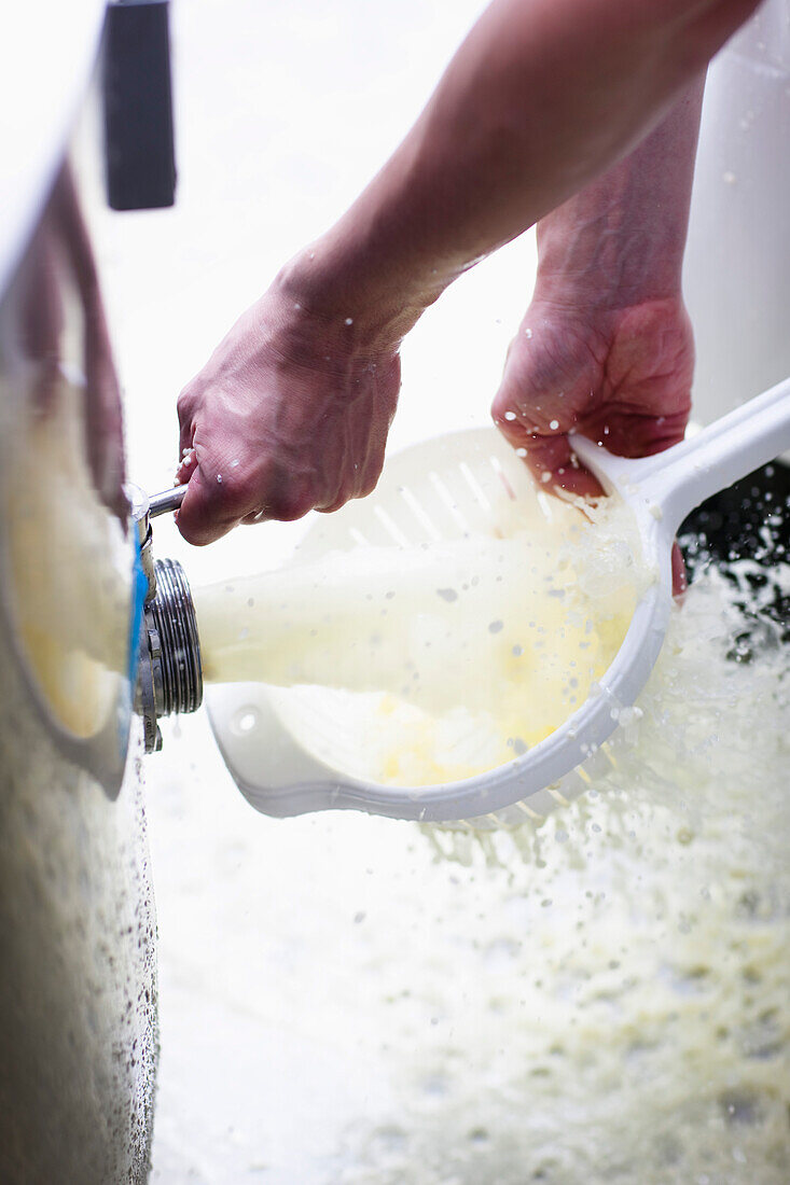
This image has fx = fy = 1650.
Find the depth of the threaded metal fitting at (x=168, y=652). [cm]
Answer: 65.6 centimetres.
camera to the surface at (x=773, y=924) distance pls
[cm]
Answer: 83.6 centimetres.
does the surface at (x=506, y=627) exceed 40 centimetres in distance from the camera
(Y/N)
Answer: Y.
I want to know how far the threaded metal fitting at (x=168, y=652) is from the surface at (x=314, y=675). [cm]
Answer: 8.8 centimetres.
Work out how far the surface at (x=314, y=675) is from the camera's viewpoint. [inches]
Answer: 28.5 inches.
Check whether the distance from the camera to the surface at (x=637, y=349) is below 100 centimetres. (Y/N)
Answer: Y.
